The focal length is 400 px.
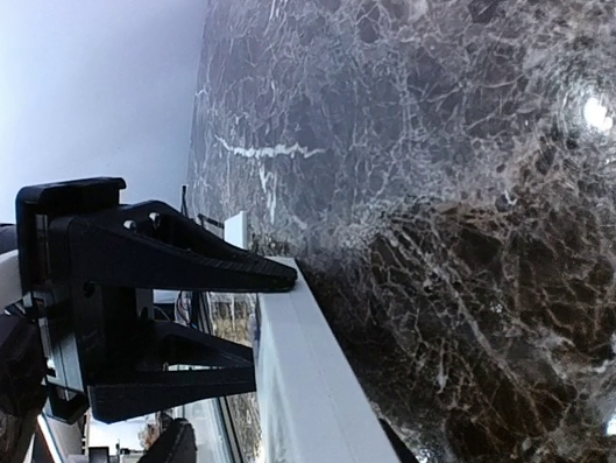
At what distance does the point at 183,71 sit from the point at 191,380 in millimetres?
607

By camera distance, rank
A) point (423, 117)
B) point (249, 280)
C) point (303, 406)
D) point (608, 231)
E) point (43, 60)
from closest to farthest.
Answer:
point (608, 231) < point (303, 406) < point (423, 117) < point (249, 280) < point (43, 60)

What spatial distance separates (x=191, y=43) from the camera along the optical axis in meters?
0.601

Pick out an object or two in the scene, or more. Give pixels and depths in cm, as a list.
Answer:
- glossy table [594, 113]: 5.6 cm

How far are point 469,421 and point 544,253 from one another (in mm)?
43

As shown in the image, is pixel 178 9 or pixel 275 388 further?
pixel 178 9

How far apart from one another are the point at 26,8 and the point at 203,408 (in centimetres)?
68.7

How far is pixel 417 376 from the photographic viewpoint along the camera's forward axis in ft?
0.334

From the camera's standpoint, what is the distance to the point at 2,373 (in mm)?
76

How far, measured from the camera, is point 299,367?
0.295 feet

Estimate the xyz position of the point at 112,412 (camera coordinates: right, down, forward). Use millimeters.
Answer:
(-75, 70, 130)

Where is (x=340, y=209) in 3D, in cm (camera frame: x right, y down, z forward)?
(1.2, -0.8, 14.7)

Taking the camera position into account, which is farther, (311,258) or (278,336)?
(311,258)

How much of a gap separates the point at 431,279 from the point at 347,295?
4.6 cm

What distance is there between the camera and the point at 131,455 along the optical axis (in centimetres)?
277.0

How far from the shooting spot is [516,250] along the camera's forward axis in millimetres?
74

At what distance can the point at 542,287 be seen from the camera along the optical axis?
68 millimetres

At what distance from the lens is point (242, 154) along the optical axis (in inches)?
11.36
